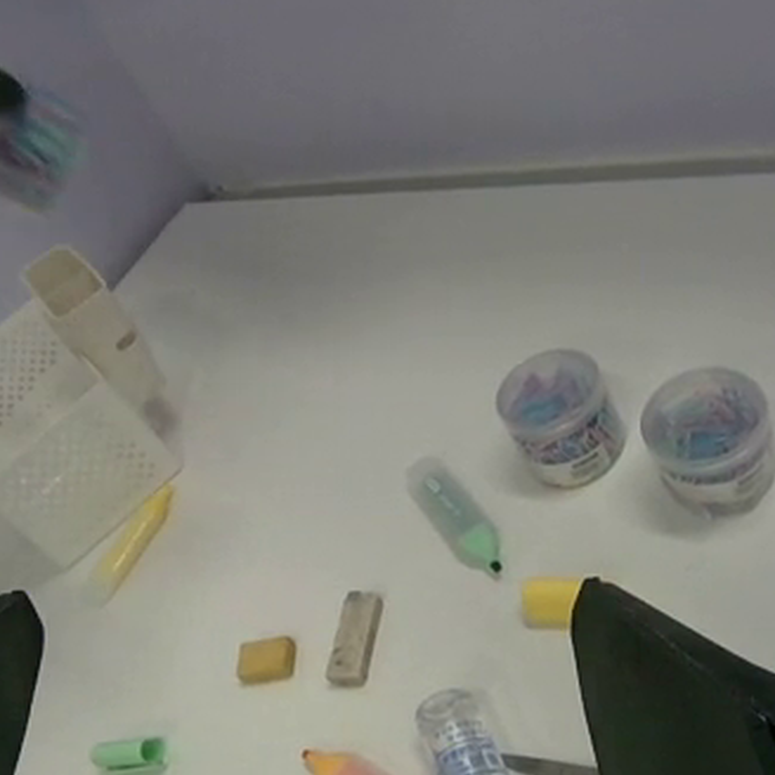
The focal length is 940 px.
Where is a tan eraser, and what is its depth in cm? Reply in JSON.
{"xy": [268, 660], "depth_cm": 54.1}
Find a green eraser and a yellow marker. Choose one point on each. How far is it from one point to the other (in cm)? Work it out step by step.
Green eraser: at (140, 754), depth ≈ 53.2 cm
Yellow marker: at (114, 565), depth ≈ 66.4 cm
Gap across the image ≈ 10.7 cm
Depth gap = 66.4 - 53.2 = 13.2 cm
Total distance = √(gap across the image² + depth gap²) = √(10.7² + 13.2²) = 17.0 cm
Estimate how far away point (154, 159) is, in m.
0.998
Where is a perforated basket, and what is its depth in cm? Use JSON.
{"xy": [62, 454], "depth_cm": 65.6}
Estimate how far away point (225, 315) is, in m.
0.825
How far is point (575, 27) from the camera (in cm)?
65.1
